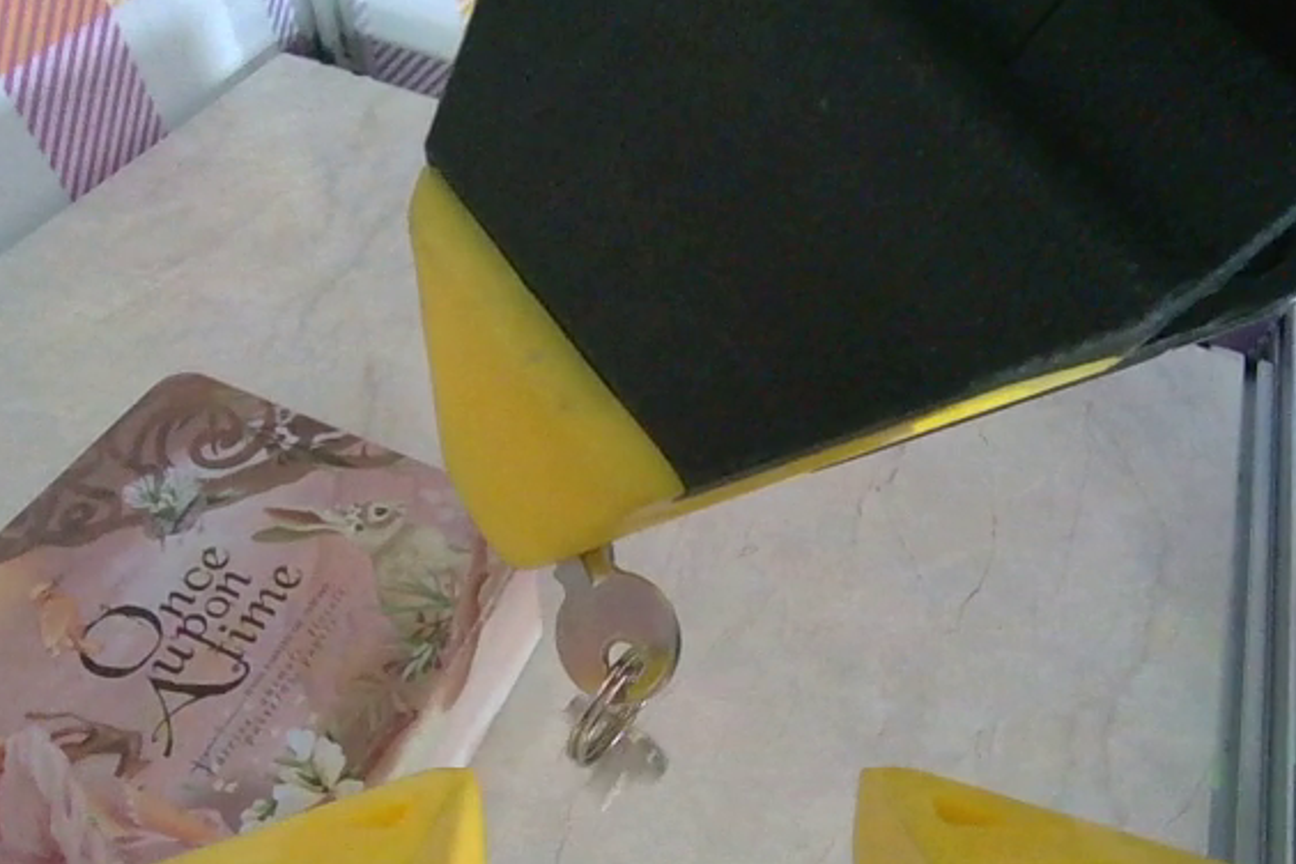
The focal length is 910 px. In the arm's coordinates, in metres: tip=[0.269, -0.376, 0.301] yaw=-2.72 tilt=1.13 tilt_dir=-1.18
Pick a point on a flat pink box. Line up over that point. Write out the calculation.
Flat pink box: at (194, 658)
Spot straight below the gripper: below the picture
Error right in the picture ≈ -0.150 m
Error up in the picture ≈ 0.113 m
Picture right, in the arm's axes = (cos(yaw), sin(yaw)) = (cos(-2.72), sin(-2.72)) = (-0.912, -0.409)
Picture up, in the arm's axes = (-sin(yaw), cos(yaw)) = (0.409, -0.912)
Move = error right × picture right + error up × picture up = -0.150 × (-0.912, -0.409) + 0.113 × (0.409, -0.912) = (0.183, -0.042) m
Goal = tip + move = (0.269, -0.376) + (0.183, -0.042) = (0.452, -0.418) m
Length of the move = √(0.183² + (-0.042)²) = 0.188 m
Lined up already (within 0.02 m)? 0.188 ≥ 0.02, so no
